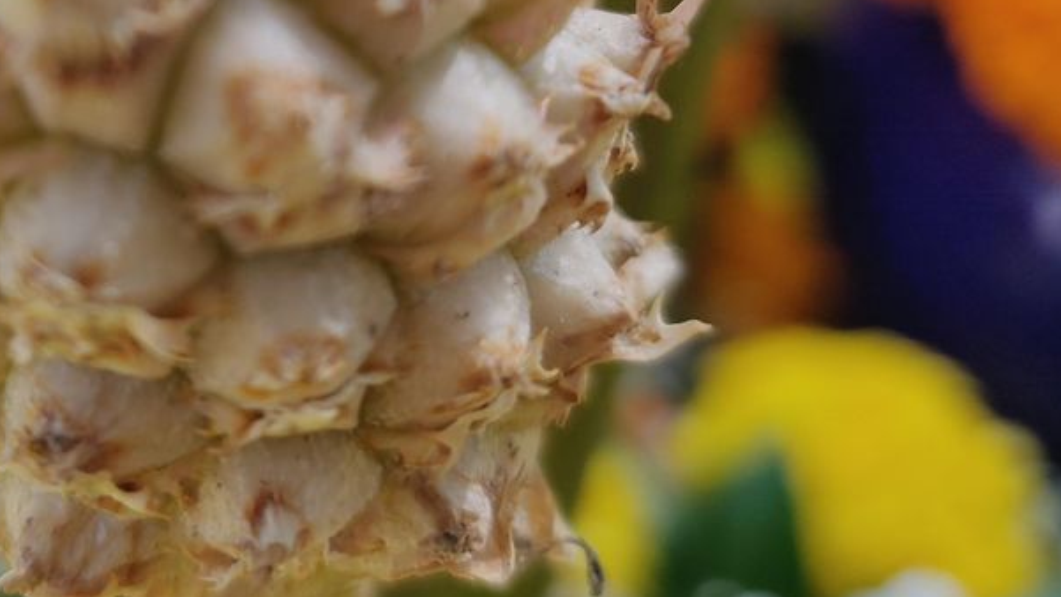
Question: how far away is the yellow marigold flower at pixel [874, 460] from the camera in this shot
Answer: Around 15.0 in.

